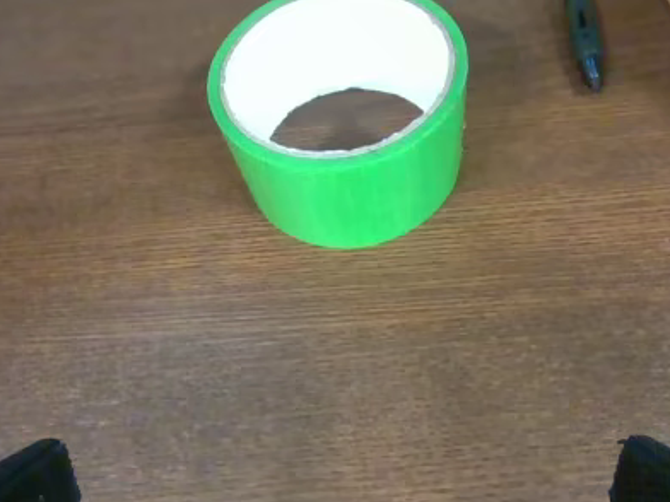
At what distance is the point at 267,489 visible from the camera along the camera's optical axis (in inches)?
6.82

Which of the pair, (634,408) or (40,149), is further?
(40,149)

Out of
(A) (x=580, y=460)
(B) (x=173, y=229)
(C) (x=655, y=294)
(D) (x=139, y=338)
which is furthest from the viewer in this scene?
(B) (x=173, y=229)

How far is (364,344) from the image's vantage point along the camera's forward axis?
0.192m

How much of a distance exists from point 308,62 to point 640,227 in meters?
0.145

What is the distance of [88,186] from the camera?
0.246 m

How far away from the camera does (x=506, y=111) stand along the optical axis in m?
0.233

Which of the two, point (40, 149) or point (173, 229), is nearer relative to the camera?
point (173, 229)

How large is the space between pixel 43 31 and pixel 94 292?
0.560 feet

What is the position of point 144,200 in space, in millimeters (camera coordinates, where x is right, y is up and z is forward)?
(-80, 21, 237)

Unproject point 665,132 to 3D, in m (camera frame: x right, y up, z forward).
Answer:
(0.131, 0.047, 0.217)

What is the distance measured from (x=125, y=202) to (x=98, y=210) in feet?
0.040

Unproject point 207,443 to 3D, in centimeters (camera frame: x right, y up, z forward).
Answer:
(-4.2, -6.4, 18.3)

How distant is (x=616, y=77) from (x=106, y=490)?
253mm

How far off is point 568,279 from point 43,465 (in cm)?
16.8

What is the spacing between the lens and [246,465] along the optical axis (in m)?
0.178

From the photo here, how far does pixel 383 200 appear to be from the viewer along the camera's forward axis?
0.188 m

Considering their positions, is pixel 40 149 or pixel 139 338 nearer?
pixel 139 338

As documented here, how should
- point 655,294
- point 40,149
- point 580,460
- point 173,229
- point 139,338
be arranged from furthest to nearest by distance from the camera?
1. point 40,149
2. point 173,229
3. point 139,338
4. point 655,294
5. point 580,460

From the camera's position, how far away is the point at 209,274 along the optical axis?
215mm

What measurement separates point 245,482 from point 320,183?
3.87 inches

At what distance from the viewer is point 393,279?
20.3 cm

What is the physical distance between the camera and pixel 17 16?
314 millimetres
